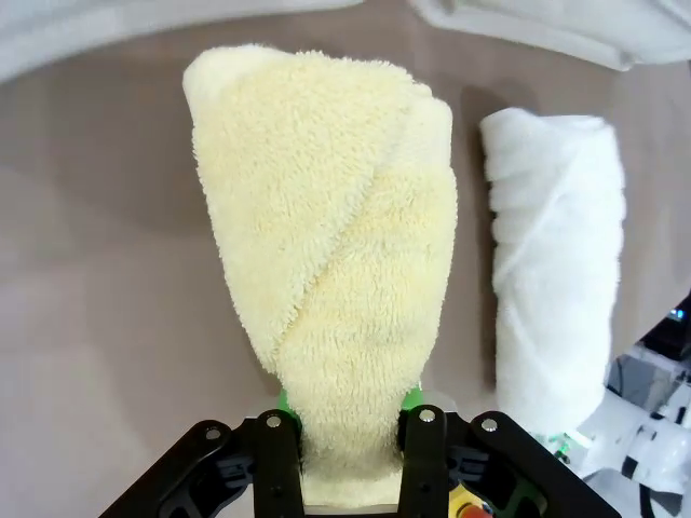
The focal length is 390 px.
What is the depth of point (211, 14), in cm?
14.9
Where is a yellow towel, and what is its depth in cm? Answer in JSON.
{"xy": [322, 151], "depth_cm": 8.8}
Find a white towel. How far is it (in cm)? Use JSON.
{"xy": [553, 167], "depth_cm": 17.7}
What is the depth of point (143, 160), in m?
0.16
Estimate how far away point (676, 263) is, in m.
0.43
